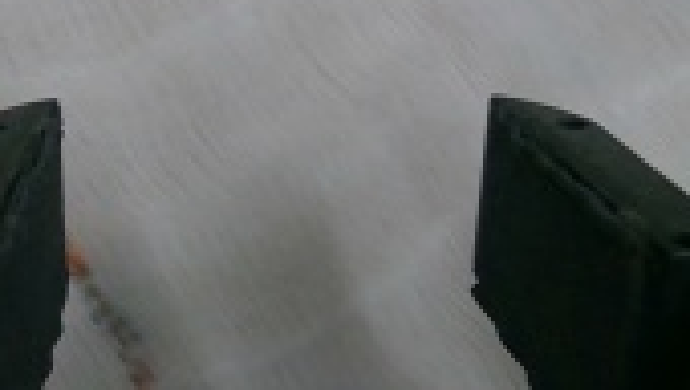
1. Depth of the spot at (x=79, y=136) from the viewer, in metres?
Around 0.132 m.
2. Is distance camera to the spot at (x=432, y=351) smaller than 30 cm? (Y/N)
Y
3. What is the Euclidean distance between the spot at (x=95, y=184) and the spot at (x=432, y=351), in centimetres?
Best guess: 5.5 cm.
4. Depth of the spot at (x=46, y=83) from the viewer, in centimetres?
Around 13.4 cm.
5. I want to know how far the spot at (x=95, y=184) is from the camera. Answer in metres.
About 0.130 m from the camera.
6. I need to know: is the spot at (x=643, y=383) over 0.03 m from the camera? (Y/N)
Y
